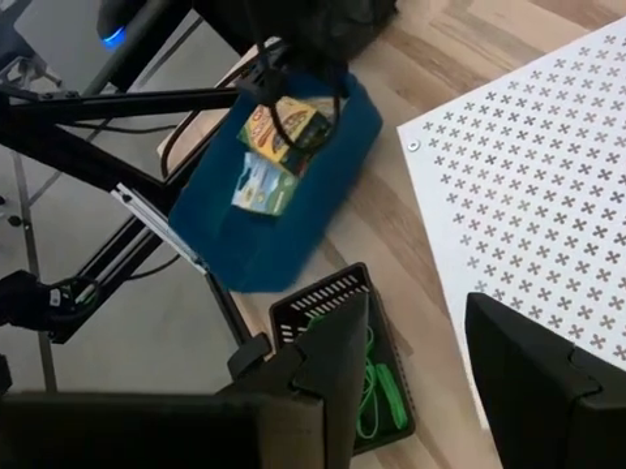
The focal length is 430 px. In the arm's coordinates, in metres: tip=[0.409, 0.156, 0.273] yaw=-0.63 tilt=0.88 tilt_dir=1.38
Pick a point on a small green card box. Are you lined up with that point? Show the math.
Small green card box: at (261, 181)
Going straight down, the gripper lands at: (522, 367)
Offset right in the image ≈ -0.292 m
Offset up in the image ≈ 0.243 m
Image right, in the arm's axes = (cos(yaw), sin(yaw)) = (cos(-0.63), sin(-0.63)) = (0.808, -0.589)
Image up, in the arm's axes = (-sin(yaw), cos(yaw)) = (0.589, 0.808)
Move = offset right * image right + offset up * image up = -0.292 * (0.808, -0.589) + 0.243 * (0.589, 0.808) = (-0.093, 0.368) m
Goal = tip + move = (0.409, 0.156) + (-0.093, 0.368) = (0.316, 0.524) m
Length of the move = sqrt((-0.093)^2 + 0.368^2) = 0.380 m
Lined up (within 0.02 m)? 0.380 >= 0.02, so no
